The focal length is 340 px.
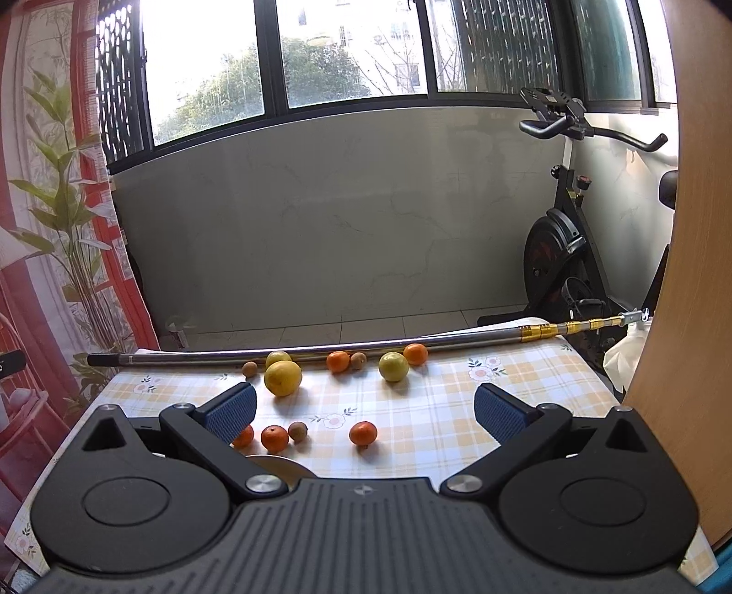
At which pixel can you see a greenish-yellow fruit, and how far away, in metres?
(394, 367), 0.517 metres

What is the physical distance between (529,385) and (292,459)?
0.360 meters

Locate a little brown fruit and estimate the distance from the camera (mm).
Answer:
(250, 369), 575 mm

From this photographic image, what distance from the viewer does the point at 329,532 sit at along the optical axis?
0.045 meters

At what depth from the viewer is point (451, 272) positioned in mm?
1584

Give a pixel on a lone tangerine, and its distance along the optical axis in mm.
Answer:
(363, 433), 407 mm

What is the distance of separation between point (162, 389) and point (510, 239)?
1.508 meters

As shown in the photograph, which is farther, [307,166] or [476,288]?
[476,288]

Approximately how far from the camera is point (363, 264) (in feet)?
5.188

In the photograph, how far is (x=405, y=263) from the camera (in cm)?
157.2

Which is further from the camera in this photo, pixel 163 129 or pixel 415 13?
pixel 163 129

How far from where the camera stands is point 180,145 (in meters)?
1.417

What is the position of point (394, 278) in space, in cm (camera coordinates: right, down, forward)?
(14.6, -11.0, 160.6)

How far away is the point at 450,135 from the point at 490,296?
2.643 feet

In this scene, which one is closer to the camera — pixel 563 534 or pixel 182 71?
pixel 563 534

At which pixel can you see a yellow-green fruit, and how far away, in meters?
(278, 357), 0.560 meters

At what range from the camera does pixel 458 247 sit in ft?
5.016

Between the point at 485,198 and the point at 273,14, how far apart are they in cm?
137.4

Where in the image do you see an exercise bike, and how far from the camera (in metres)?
[563, 242], 1.069 metres

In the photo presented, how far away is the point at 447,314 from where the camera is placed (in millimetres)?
1666

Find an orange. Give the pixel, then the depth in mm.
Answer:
(337, 361), 560 mm

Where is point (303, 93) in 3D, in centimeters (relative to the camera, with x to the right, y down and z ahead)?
(-28.5, -98.4, 138.0)

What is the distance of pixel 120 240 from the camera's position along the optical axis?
0.930 metres
